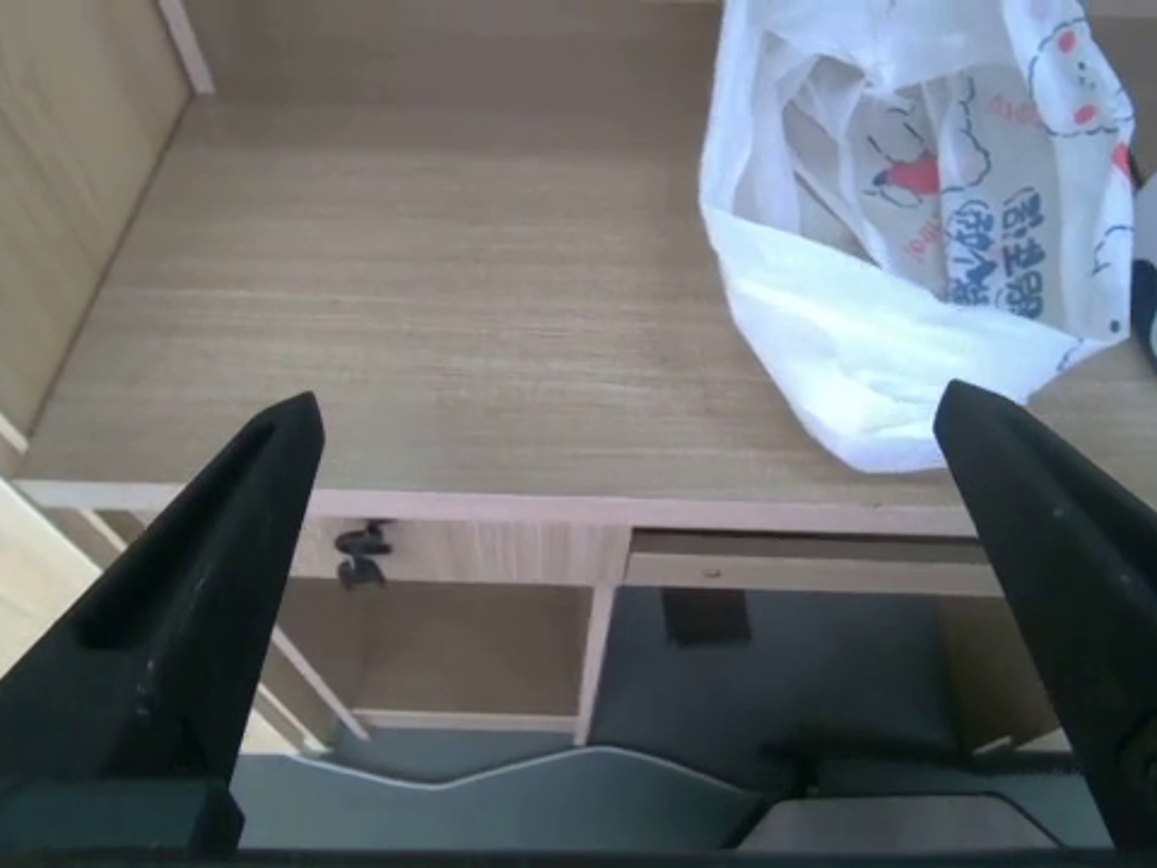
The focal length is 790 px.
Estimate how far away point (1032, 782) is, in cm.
99.8
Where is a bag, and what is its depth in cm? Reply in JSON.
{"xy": [914, 218], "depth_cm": 50.6}
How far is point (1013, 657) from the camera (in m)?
0.919
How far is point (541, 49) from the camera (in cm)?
61.1
